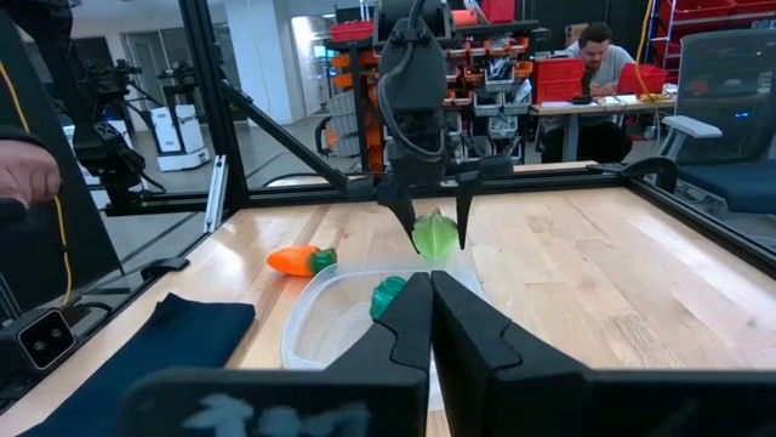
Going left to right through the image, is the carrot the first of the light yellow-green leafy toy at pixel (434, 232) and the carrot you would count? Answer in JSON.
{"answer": "yes"}
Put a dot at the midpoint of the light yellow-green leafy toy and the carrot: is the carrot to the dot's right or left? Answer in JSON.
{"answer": "left"}
